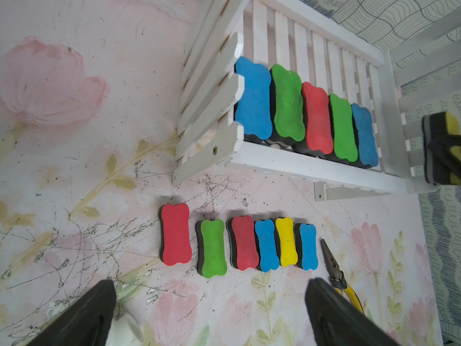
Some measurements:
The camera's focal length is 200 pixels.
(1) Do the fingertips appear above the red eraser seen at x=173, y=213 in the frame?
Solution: No.
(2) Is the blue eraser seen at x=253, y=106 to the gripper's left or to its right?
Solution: Should be right.
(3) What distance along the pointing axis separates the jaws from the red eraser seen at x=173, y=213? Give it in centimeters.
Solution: Estimated 15.0 centimeters.
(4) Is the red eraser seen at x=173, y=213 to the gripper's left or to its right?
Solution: Left, I think.
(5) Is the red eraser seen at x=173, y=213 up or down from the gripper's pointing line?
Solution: Go down.
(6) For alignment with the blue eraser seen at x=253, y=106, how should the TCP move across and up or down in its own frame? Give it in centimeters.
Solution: You'd move 3.7 centimeters right and 5.9 centimeters up.
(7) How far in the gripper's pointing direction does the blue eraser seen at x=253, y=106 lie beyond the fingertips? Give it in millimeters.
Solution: 120 millimeters from the fingertips.
